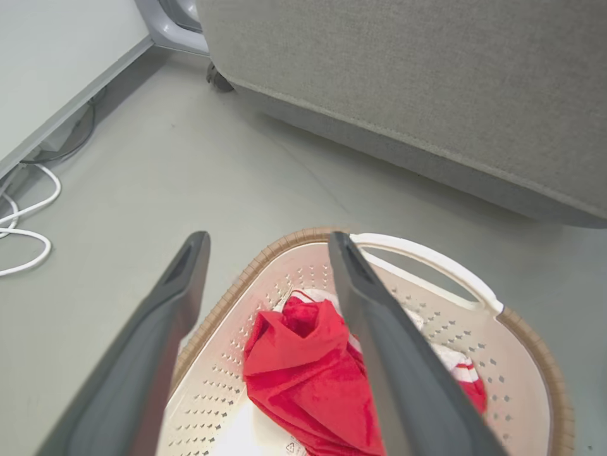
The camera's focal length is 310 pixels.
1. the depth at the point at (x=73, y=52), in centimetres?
45 cm
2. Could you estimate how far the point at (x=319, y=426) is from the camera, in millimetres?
261 mm
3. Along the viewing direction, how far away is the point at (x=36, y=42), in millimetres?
400 mm
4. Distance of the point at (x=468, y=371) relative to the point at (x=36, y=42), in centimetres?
67 cm
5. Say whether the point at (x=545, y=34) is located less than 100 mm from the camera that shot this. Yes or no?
no
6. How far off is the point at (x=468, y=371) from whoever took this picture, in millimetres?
264 mm
